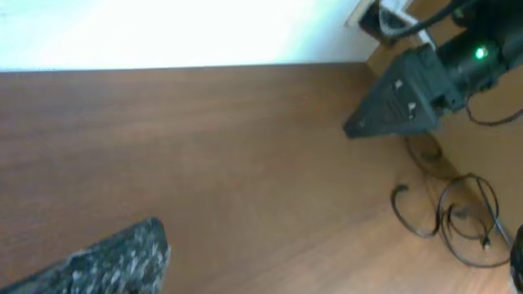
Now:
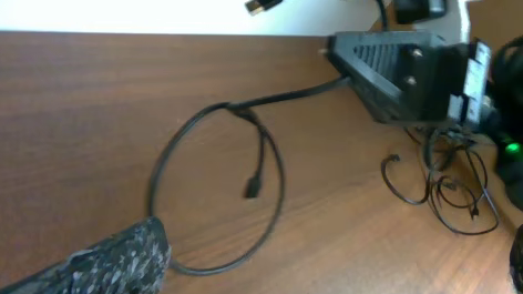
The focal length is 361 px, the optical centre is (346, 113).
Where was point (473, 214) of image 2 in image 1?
[485, 245]
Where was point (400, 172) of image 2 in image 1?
[410, 203]
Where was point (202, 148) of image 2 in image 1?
[212, 187]
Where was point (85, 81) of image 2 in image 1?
[93, 121]
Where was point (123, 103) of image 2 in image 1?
[132, 143]
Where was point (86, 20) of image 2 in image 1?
[94, 57]
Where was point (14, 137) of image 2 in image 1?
[21, 185]
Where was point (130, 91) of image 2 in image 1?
[138, 129]
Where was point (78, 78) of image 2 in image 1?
[85, 117]
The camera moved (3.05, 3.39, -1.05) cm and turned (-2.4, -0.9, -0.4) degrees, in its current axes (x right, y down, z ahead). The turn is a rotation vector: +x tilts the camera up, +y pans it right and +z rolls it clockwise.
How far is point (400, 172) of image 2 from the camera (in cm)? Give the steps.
Same point in image 1: (410, 203)
Lens distortion: small
With the camera's turn undone = (410, 203) rotated by (2.4, 0.9, 0.4) degrees = (415, 188)
Shift in y = 188 − 172 = 16 px
Pixels from centre = 188 − 113 = 75 px
Depth = (focal length × move down − pixels from centre × move ahead) ÷ shift = (361 × 3.39 − 75 × (-1.05)) ÷ 16 = (1223.79 − (-78.75)) ÷ 16 = 1302.54 ÷ 16 = 81.4 cm
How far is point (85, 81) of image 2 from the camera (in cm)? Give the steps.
Same point in image 1: (93, 121)
Lens distortion: small
With the camera's turn undone = (93, 121) rotated by (2.4, 0.9, 0.4) degrees = (101, 104)
Shift in y = 104 − 81 = 23 px
Pixels from centre = 104 − 113 = -9 px
Depth = (focal length × move down − pixels from centre × move ahead) ÷ shift = (361 × 3.39 − (-9) × (-1.05)) ÷ 23 = (1223.79 − 9.45) ÷ 23 = 1214.34 ÷ 23 = 52.8 cm
